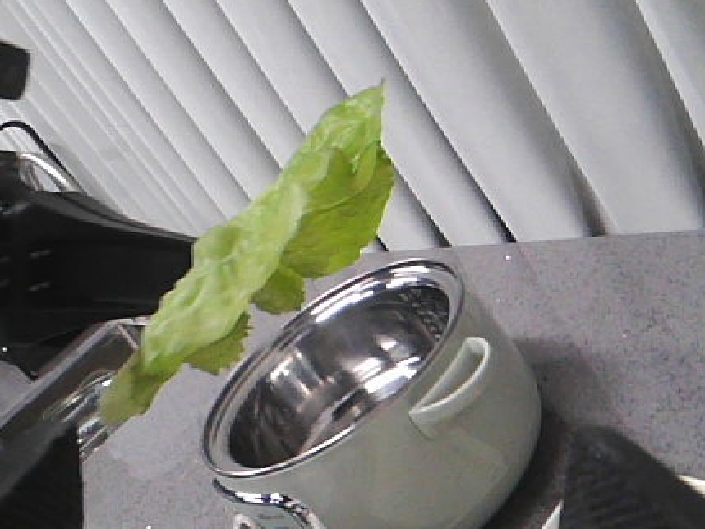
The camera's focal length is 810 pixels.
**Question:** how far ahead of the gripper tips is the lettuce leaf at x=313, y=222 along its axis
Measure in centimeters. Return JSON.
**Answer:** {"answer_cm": 15.3}

